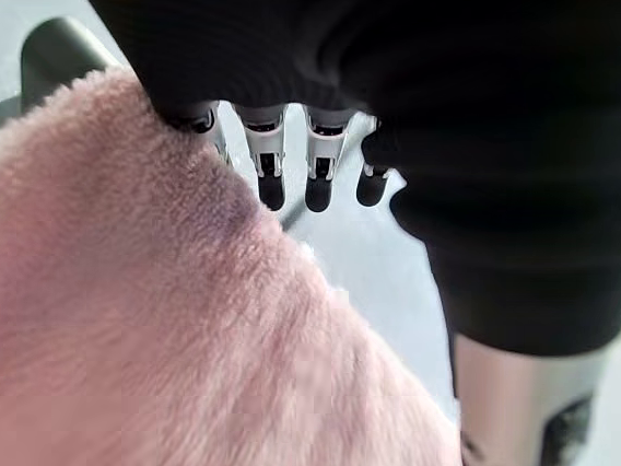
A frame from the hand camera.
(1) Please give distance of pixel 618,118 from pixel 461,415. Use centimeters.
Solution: Approx. 7.7 cm
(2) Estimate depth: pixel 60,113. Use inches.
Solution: Approx. 4.9 in
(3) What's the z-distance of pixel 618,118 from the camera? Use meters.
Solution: Approx. 0.044 m
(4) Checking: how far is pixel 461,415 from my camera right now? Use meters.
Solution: Approx. 0.089 m
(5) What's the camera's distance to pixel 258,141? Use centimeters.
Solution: Approx. 15.9 cm
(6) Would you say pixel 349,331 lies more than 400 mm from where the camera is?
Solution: No
